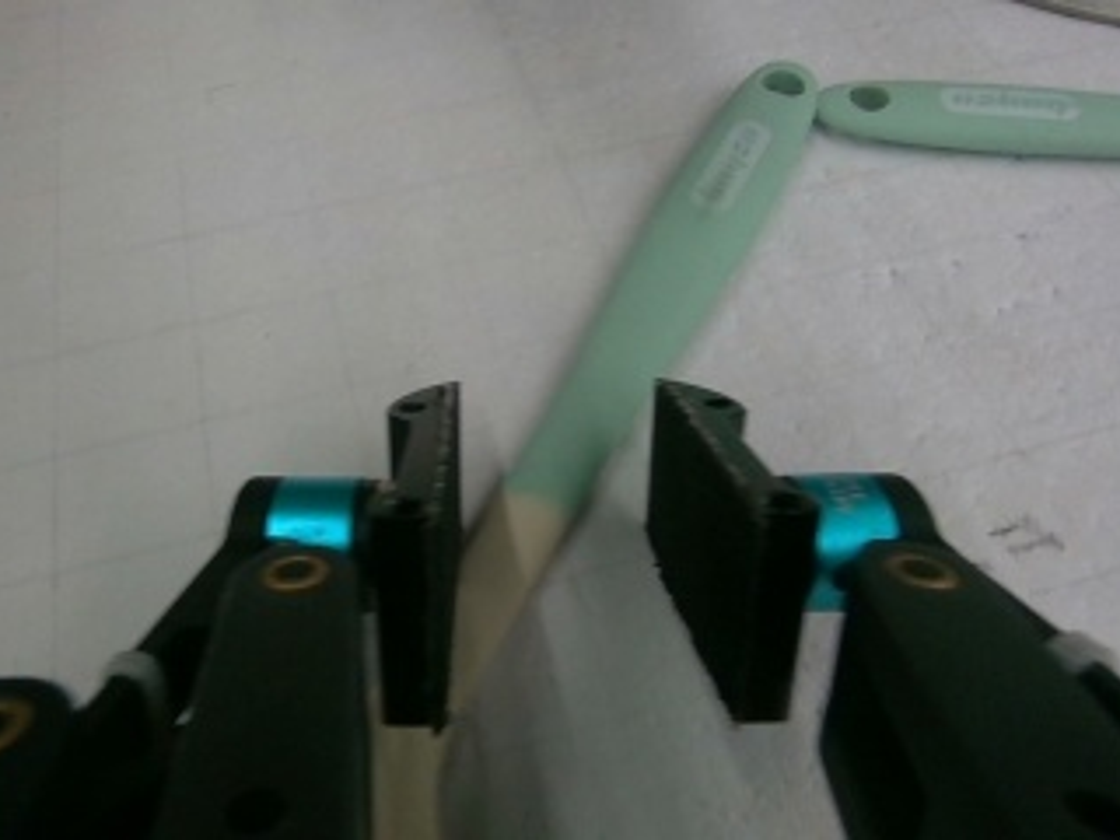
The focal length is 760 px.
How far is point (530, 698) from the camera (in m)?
0.099
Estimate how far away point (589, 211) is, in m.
0.140
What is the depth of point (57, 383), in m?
0.125
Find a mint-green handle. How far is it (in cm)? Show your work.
Pixel: (946, 113)
Edges: (1018, 150), (1022, 87)
Size in pixels = √((1022 - 1018)² + (150 - 87)²) = 63 px
Actual size ≈ 1.2 cm
Distance = focal length × actual size / size in pixels = 760 × 1.2 / 63 = 14.5 cm
